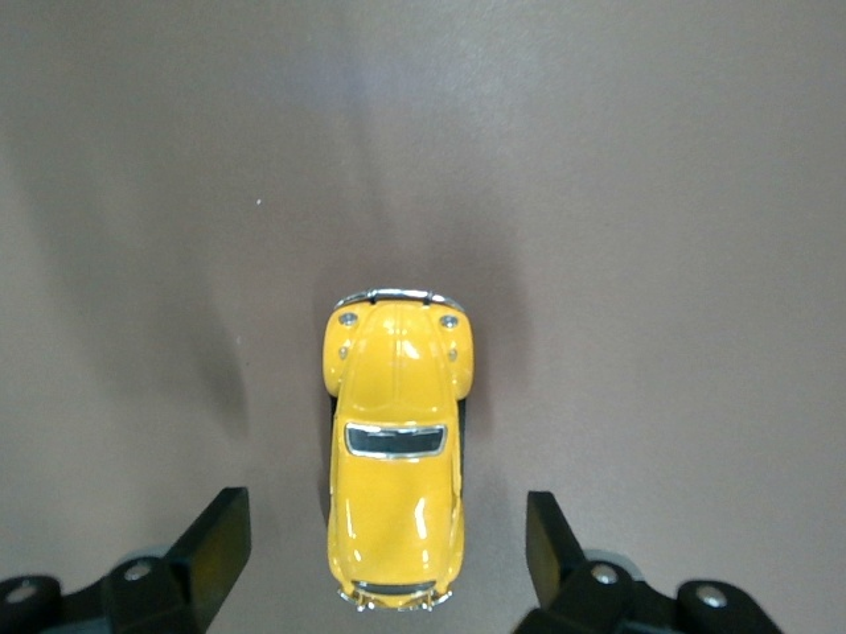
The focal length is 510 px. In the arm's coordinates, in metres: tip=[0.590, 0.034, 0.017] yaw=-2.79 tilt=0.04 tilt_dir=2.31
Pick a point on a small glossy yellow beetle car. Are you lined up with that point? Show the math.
Small glossy yellow beetle car: at (395, 456)
Going straight down, the gripper lands at: (392, 505)
Offset right in the image: about 0.002 m
Offset up in the image: about 0.023 m
Image right, in the arm's axes = (cos(yaw), sin(yaw)) = (cos(-2.79), sin(-2.79)) = (-0.939, -0.344)
Image up, in the arm's axes = (-sin(yaw), cos(yaw)) = (0.344, -0.939)
Move = offset right * image right + offset up * image up = 0.002 * (-0.939, -0.344) + 0.023 * (0.344, -0.939) = (0.006, -0.022) m
New position = tip + move = (0.590, 0.034) + (0.006, -0.022) = (0.596, 0.012) m
Distance to move = sqrt(0.006^2 + (-0.022)^2) = 0.023 m
Lined up (within 0.02 m)? 0.023 >= 0.02, so no
